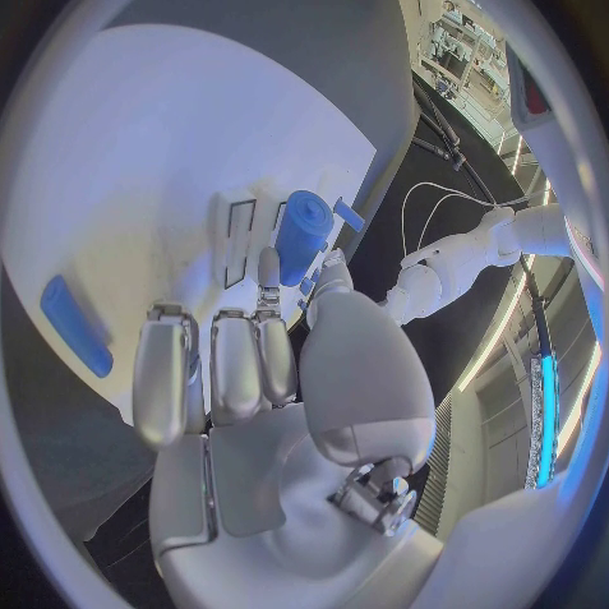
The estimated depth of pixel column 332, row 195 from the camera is 0.201 meters.
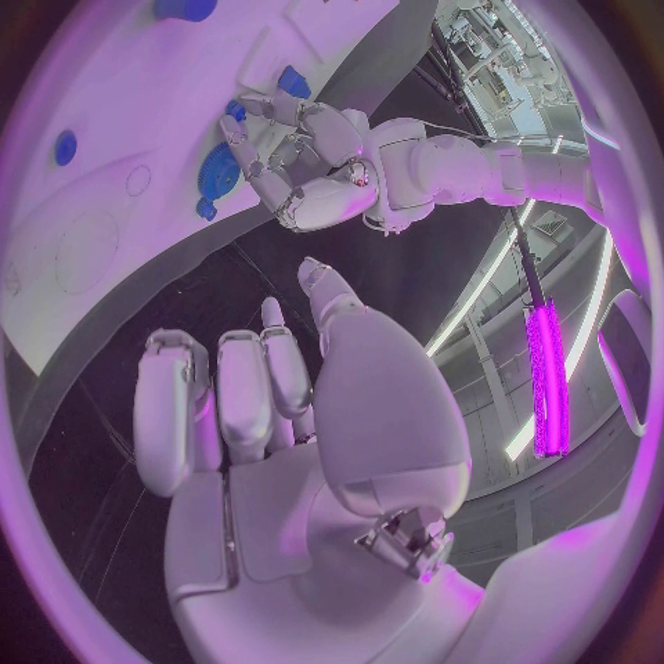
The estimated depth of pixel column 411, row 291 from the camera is 1.012 meters.
